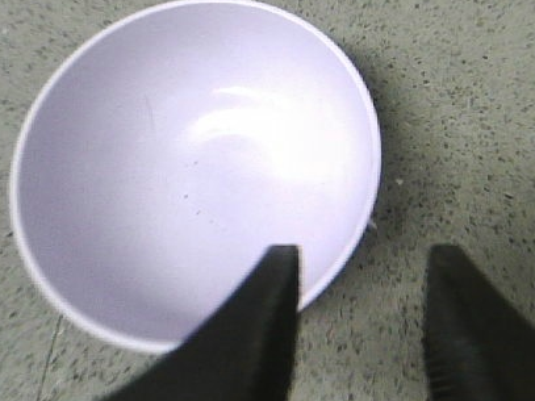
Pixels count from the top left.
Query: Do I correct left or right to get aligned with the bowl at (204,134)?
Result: left
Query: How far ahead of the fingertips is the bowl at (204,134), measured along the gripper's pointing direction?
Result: about 16.9 centimeters
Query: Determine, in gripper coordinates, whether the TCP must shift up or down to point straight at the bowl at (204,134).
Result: down
